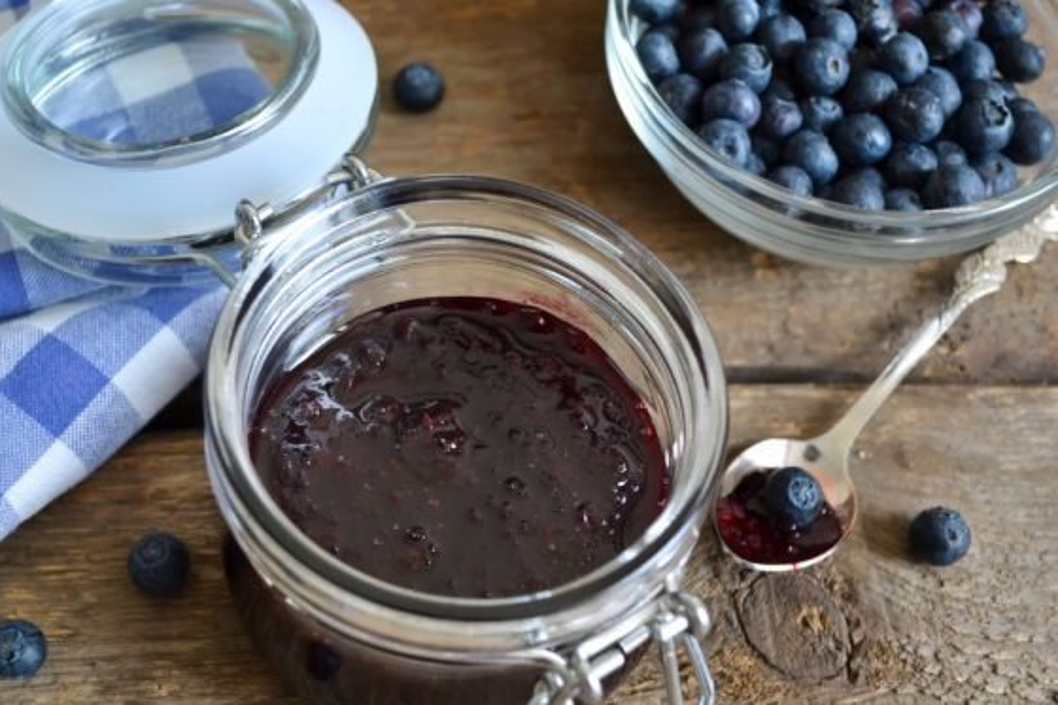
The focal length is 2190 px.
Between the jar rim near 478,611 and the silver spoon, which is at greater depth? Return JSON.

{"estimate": "silver spoon"}

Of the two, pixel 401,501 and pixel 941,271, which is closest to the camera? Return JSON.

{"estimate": "pixel 401,501"}

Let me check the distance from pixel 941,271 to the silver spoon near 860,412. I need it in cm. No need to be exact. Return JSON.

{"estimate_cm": 6}

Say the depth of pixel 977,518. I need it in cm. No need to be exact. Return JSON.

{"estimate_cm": 49}

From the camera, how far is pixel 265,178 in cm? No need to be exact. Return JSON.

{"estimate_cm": 48}

